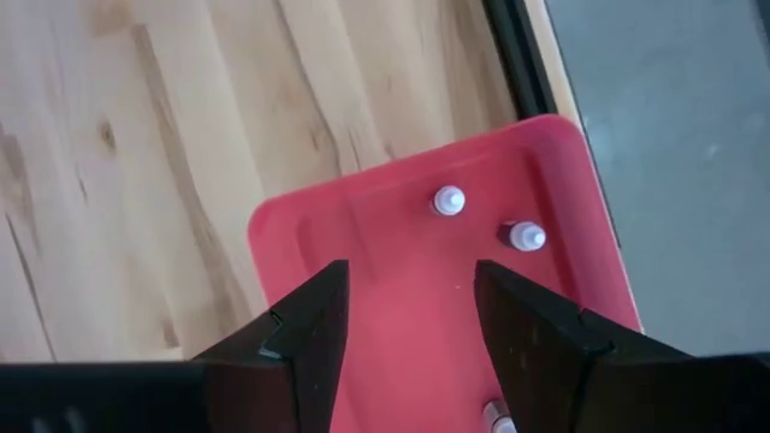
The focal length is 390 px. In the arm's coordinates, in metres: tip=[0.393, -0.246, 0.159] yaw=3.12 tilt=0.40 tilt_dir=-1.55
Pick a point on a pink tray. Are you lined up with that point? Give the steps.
Pink tray: pixel (360, 229)
Going straight down, the gripper lands at: (402, 250)
Gap right in the image ≈ -0.029 m
Gap up in the image ≈ 0.014 m
Image right, in the arm's axes = (cos(yaw), sin(yaw)) = (cos(3.12), sin(3.12)) = (-1.000, 0.022)
Image up, in the arm's axes = (-sin(yaw), cos(yaw)) = (-0.022, -1.000)
Move = gap right · image right + gap up · image up = -0.029 · (-1.000, 0.022) + 0.014 · (-0.022, -1.000) = (0.029, -0.015) m
Goal = tip + move = (0.393, -0.246) + (0.029, -0.015) = (0.422, -0.261) m
Length of the move = √(0.029² + (-0.015)²) = 0.033 m
Lined up (within 0.02 m)? 0.033 ≥ 0.02, so no
